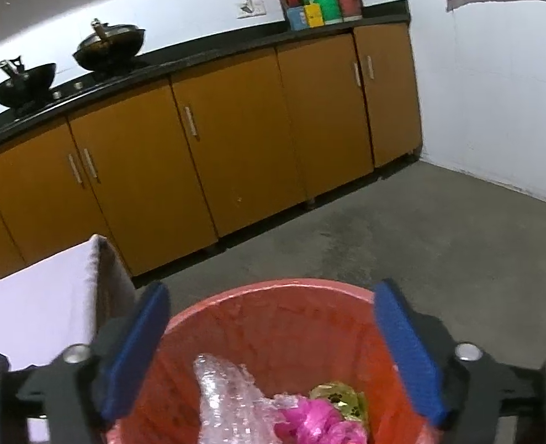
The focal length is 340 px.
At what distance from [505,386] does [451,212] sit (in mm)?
1354

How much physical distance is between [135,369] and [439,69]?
5.457 ft

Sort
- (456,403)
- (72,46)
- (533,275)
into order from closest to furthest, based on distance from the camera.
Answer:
(456,403) < (533,275) < (72,46)

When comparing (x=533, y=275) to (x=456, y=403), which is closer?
(x=456, y=403)

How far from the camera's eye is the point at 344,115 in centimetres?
138.1

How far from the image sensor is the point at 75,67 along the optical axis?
1303 millimetres

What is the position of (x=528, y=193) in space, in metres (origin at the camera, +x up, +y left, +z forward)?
(0.106, -1.098, 1.155)

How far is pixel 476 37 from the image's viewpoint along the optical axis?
3.491ft

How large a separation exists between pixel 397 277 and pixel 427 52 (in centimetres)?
107.7

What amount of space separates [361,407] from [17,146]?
3.916 feet

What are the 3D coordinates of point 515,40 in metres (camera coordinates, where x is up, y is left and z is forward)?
(0.675, -0.931, 0.906)

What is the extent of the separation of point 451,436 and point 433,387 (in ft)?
0.061

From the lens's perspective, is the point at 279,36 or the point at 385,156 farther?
the point at 385,156

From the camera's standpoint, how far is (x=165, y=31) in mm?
1430

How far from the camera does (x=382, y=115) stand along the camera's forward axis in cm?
146.1

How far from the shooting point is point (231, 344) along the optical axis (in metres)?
0.368

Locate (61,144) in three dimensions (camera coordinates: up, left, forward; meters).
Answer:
(0.249, 0.711, 0.954)

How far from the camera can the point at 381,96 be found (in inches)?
55.97

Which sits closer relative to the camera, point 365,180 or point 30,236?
point 30,236

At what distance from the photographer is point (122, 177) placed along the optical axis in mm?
1092

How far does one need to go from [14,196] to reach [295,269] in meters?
1.047

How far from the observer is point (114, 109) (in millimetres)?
997

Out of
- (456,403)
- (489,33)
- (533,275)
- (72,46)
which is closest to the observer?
(456,403)
